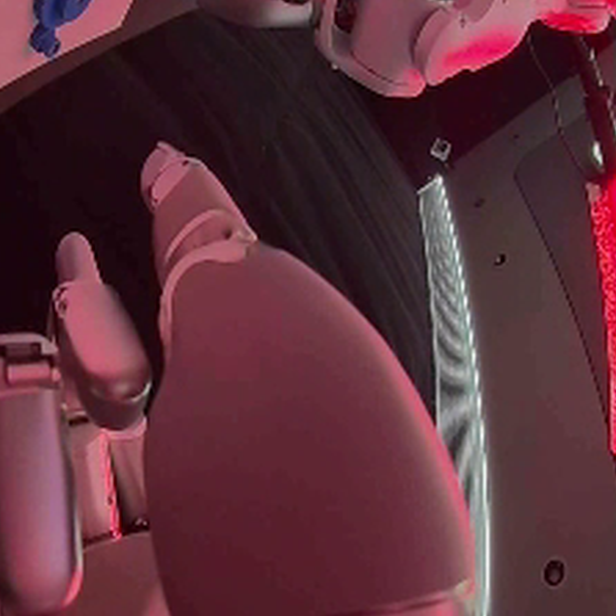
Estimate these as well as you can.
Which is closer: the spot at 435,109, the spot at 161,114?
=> the spot at 161,114
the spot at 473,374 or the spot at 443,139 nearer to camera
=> the spot at 473,374
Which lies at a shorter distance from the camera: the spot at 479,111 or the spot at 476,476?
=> the spot at 476,476
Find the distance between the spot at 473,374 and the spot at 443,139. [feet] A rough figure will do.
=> 6 ft
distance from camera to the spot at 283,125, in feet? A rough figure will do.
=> 4 ft
